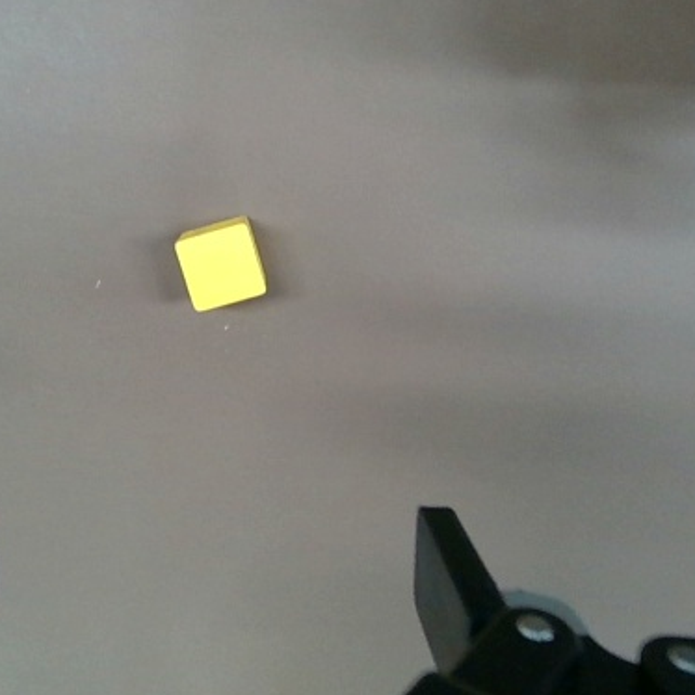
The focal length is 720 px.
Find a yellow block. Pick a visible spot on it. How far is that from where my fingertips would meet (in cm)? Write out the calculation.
Where the fingertips would meet: at (211, 524), depth ~ 16.4 cm
Yellow block: at (220, 255), depth ~ 47.4 cm
Forward = object depth - fingertip depth = 47.4 - 16.4 = 31.0 cm
Right of the fingertips ~ -1.5 cm
Down from the fingertips ~ -6.5 cm
Total distance = sqrt(forward**2 + right**2 + down**2) = sqrt(31.0**2 + (-1.5)**2 + (-6.5)**2) = 31.7 cm
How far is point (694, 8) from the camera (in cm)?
49.3
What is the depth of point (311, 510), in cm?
55.8
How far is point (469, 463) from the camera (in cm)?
55.1
